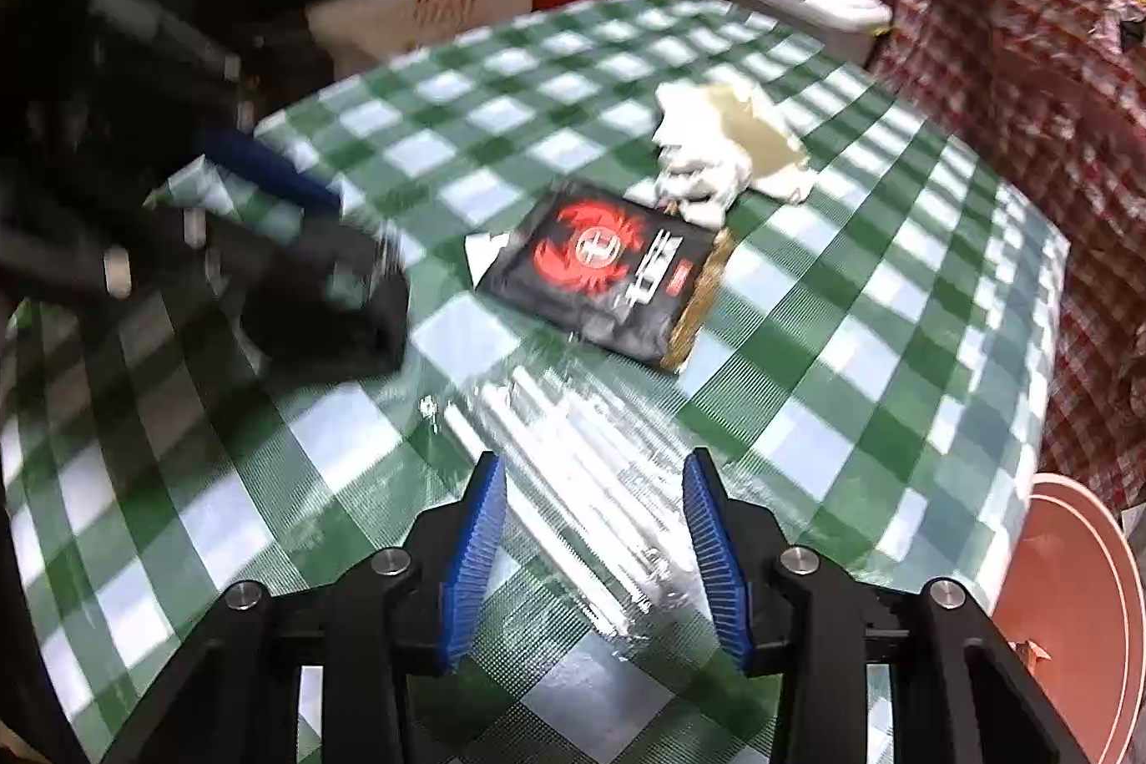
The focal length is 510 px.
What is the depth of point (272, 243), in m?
0.124
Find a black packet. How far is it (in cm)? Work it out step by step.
Pixel: (623, 274)
Opposite edges: (514, 231), (709, 306)
Apparent size = √((709 - 514)² + (306 - 231)²) = 209 px
Actual size ≈ 8.7 cm
Depth = focal length × actual size / apparent size = 510 × 8.7 / 209 = 21.2 cm
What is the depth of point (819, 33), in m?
0.508
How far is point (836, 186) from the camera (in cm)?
27.7
